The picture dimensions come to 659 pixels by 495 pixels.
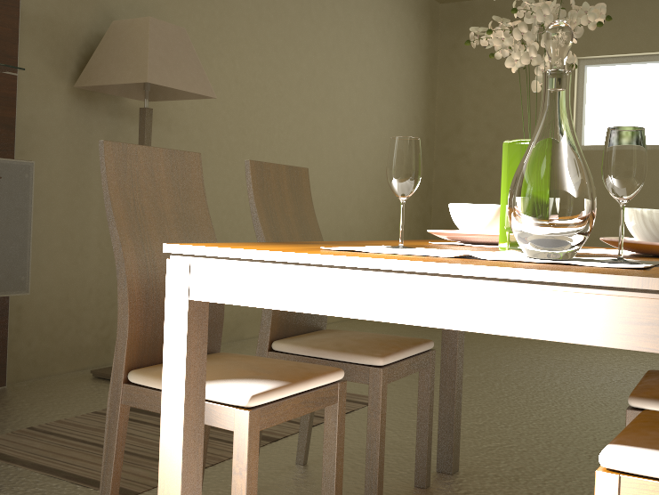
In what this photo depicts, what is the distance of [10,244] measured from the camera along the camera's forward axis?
10.9ft

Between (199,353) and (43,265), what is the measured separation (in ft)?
8.73

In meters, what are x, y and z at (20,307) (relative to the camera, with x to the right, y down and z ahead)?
(-1.47, 0.28, 3.83)

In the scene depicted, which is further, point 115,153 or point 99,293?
point 99,293

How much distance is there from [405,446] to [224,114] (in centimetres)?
275

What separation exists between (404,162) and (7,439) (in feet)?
6.73

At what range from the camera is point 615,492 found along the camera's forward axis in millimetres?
1326

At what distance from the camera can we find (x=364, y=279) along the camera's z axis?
4.27 feet

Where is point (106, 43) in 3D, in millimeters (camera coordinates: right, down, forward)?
(-1104, -1011, 3923)

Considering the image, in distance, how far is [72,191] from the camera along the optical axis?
405cm

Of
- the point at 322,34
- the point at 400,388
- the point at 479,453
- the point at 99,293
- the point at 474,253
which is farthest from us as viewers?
the point at 322,34

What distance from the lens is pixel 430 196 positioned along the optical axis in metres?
7.76

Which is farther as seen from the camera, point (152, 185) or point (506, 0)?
point (506, 0)

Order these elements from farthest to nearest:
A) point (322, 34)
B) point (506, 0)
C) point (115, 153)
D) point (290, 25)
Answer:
point (506, 0), point (322, 34), point (290, 25), point (115, 153)

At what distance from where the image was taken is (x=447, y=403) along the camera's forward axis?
267cm

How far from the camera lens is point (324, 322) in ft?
8.82

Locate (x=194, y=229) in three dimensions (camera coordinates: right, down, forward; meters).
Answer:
(-0.36, -0.05, 2.14)

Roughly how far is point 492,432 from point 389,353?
1182 millimetres

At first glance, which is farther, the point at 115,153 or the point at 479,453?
the point at 479,453

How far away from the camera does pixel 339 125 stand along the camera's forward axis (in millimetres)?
6211

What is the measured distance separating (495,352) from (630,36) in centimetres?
339

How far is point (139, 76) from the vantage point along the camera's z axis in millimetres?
3715

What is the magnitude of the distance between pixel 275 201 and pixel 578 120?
5.31 meters
